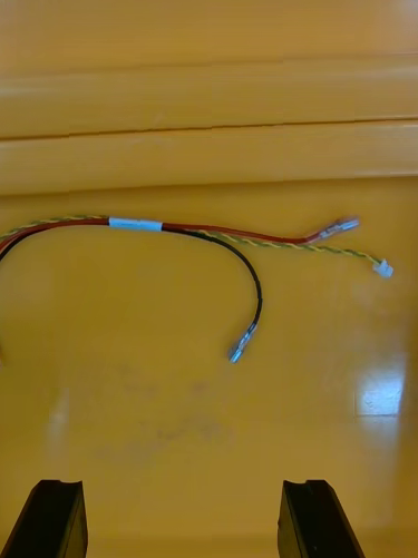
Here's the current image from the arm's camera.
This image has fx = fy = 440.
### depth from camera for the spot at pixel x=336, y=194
Approximately 19.4 centimeters.

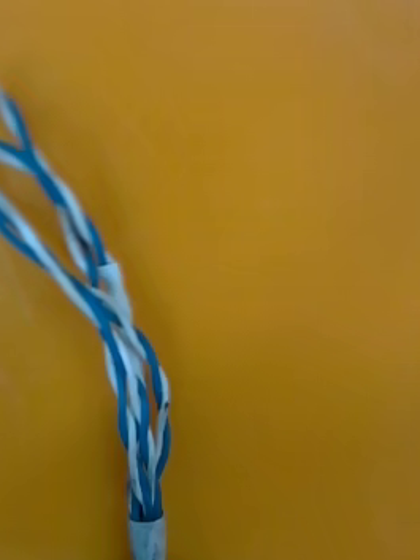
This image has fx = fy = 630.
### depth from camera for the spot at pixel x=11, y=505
Approximately 9.3 centimeters.

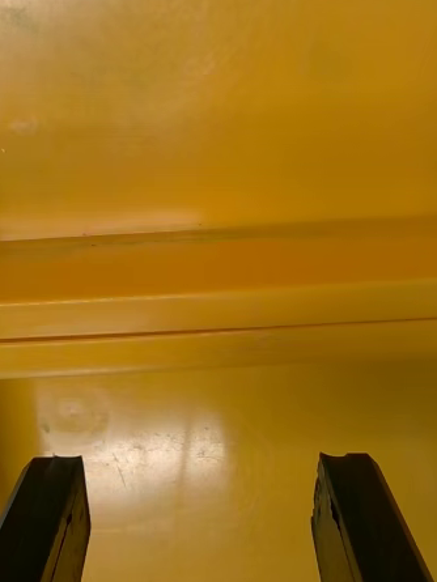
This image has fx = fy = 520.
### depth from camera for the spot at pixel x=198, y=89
Approximately 21.7 centimeters.

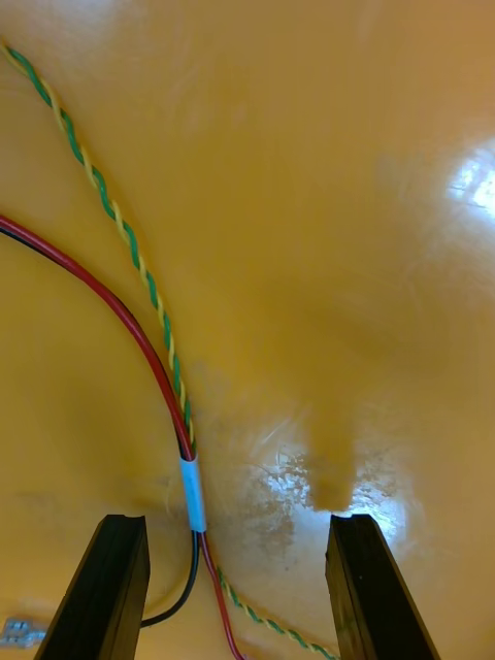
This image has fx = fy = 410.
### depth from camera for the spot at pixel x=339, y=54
Approximately 6.8 centimeters.

